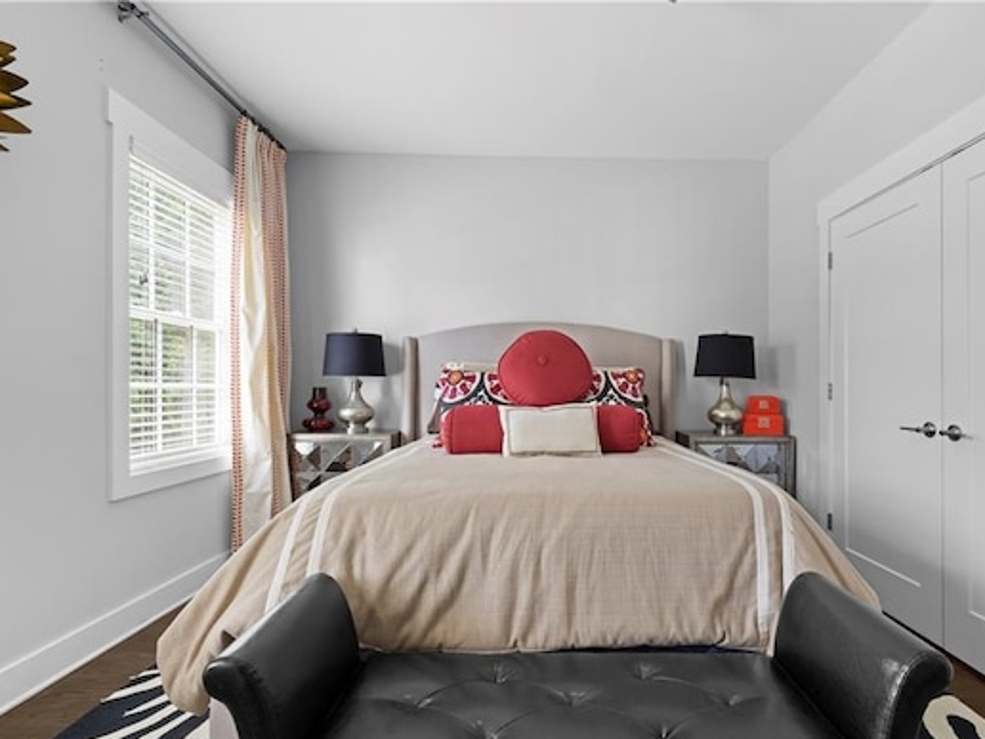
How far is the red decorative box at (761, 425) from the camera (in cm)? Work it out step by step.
Edge pixels: (741, 425), (785, 425)
Real size ≈ 26.9 cm
Size in pixels = 785 - 741 = 44 px
Focal length ≈ 630 px
Depth = focal length × real size / size in pixels = 630 × 26.9 / 44 = 385.2 cm
